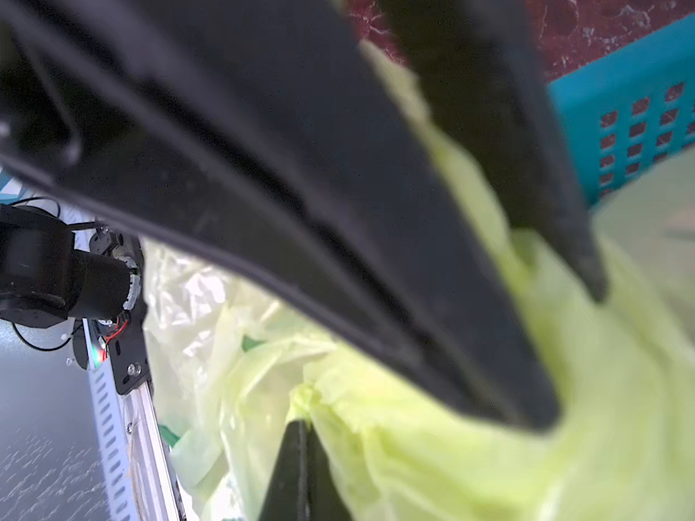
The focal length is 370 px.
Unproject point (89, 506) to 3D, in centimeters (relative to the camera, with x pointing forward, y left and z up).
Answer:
(36.2, 25.8, -22.8)

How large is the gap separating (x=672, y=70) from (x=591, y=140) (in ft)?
0.105

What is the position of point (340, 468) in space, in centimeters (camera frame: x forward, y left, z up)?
(9.4, 0.2, -4.6)

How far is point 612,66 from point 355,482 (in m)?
0.163

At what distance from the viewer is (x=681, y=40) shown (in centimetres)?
14.2

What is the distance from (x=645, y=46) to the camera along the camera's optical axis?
14.6cm

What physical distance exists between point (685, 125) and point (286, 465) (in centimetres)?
20.1

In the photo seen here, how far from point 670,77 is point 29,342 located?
25.47 inches

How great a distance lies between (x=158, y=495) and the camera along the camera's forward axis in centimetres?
33.1

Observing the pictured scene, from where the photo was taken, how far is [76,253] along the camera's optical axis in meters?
0.334

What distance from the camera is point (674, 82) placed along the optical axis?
0.495 feet

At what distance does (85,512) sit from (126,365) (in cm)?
13.8

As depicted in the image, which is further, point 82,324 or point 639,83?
point 82,324

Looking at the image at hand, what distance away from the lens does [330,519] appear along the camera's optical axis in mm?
69

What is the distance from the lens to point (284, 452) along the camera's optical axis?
84 millimetres

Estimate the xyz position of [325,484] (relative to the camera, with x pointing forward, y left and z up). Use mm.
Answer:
(76, 5, -40)

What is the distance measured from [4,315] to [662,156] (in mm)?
440

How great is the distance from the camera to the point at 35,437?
16.55 inches

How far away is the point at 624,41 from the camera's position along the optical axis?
24.7cm
